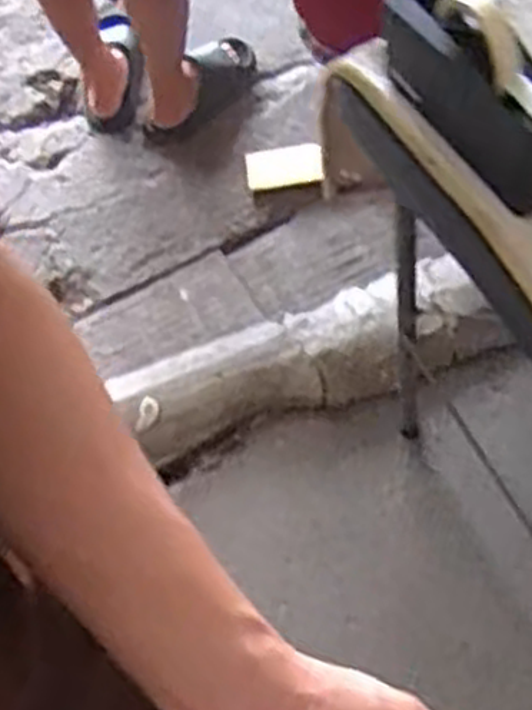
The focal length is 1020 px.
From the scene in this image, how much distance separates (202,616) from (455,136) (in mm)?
518

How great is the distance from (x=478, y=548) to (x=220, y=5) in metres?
1.17

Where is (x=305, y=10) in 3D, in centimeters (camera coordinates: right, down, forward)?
(5.8, -52.8, 151.6)

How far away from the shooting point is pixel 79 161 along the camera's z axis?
1.82 m

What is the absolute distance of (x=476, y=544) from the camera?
1408 millimetres

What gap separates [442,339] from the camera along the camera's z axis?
60.60 inches

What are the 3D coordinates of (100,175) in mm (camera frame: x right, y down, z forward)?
(-287, -316, 1798)

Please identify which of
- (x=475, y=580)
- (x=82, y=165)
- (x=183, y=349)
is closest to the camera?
(x=475, y=580)

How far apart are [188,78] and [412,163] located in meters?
1.02

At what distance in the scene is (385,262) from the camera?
1642 mm

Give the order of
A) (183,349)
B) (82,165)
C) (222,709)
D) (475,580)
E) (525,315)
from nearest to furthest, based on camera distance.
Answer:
(222,709) < (525,315) < (475,580) < (183,349) < (82,165)

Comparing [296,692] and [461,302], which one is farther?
[461,302]

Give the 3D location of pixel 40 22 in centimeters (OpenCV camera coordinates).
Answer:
(-41.3, -61.2, 186.7)

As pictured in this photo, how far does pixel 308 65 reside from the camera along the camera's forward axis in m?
1.82

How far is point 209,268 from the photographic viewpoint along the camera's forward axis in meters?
1.68

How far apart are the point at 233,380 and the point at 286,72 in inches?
24.88

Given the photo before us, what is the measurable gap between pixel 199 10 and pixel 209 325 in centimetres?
66.4

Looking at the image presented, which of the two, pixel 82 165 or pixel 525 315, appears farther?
pixel 82 165

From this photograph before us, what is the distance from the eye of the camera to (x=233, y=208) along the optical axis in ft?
5.69

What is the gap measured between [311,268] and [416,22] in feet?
2.86

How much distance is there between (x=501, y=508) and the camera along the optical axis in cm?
141.3

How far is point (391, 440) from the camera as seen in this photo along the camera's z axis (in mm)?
1488

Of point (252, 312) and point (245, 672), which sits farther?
point (252, 312)
